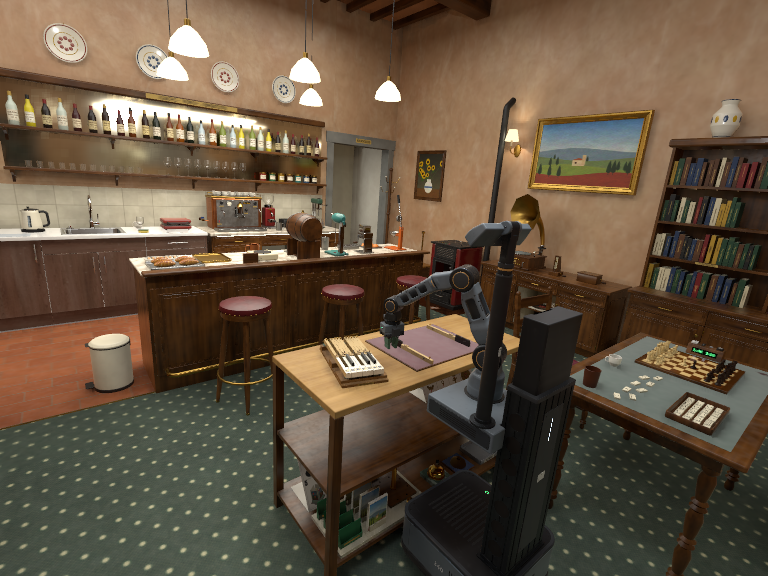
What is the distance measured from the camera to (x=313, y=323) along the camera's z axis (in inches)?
141.42

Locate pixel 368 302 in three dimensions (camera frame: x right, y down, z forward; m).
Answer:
(-0.155, 0.145, 3.943)

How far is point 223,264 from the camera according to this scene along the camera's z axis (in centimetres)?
312.2

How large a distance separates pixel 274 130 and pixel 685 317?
5141 millimetres

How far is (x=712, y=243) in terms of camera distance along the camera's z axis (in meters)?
3.382

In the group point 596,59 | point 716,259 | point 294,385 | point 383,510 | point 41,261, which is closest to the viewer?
point 383,510

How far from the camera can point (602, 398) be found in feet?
5.803

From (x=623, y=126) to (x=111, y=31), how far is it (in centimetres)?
535.5

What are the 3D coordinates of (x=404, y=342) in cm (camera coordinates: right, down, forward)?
(10.5, 28.0, 202.5)

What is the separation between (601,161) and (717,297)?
5.654 ft

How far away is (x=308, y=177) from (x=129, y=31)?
248.3 centimetres

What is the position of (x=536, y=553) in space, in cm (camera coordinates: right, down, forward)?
(59.8, 104.2, 154.6)

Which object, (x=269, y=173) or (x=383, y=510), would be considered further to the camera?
(x=269, y=173)

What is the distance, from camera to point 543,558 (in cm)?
156.6

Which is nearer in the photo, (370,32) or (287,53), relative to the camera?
(287,53)

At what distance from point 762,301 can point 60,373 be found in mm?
5758

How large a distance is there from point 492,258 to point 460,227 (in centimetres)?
71.5

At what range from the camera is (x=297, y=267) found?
11.082 ft

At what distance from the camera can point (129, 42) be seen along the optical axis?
13.794 feet

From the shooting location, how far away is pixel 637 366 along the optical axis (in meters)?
2.130

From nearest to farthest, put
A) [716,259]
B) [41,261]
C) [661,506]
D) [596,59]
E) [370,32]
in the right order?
[661,506], [716,259], [41,261], [596,59], [370,32]

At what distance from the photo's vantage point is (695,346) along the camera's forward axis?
7.695 ft

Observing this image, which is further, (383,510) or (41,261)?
(41,261)
